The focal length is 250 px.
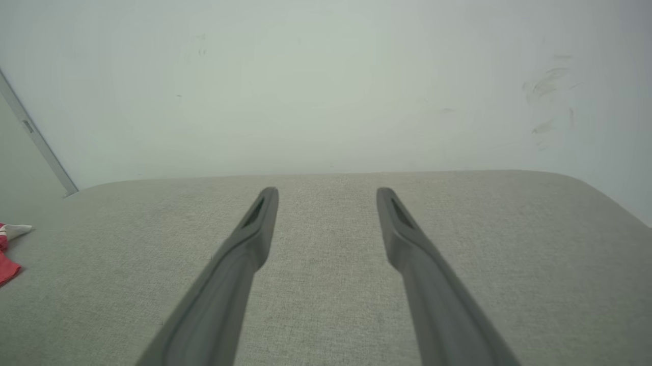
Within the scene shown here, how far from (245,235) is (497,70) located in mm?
603

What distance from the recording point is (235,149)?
2.231 ft

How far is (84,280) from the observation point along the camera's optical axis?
0.301m

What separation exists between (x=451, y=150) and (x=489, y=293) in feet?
1.371

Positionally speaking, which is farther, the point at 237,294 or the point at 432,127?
the point at 432,127

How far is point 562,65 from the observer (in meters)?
0.465

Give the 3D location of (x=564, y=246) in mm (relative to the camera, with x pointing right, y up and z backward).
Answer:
(270, -76, -268)

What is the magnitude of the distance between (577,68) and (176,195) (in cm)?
81.9

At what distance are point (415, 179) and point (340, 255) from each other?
0.218 meters

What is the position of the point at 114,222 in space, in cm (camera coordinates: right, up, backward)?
(-35.4, -7.3, -40.9)

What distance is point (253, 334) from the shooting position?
8.75 inches

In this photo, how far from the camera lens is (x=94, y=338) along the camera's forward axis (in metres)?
0.235

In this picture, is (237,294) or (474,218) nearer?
(237,294)

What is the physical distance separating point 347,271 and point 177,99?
63.0 cm

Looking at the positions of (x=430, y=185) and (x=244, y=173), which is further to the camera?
(x=244, y=173)

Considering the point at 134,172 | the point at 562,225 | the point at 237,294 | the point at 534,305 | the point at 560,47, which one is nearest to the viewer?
the point at 237,294

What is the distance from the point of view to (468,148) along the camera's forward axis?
57.1 cm

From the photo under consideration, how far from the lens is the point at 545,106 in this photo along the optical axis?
503 mm

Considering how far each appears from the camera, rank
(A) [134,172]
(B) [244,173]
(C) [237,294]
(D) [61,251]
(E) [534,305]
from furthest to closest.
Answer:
(A) [134,172]
(B) [244,173]
(D) [61,251]
(E) [534,305]
(C) [237,294]

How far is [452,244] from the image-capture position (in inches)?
11.26

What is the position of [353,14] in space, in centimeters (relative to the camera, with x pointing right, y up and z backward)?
(5.7, 32.7, -48.8)

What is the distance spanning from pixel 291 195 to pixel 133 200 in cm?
32.6

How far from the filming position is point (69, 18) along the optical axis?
582 millimetres
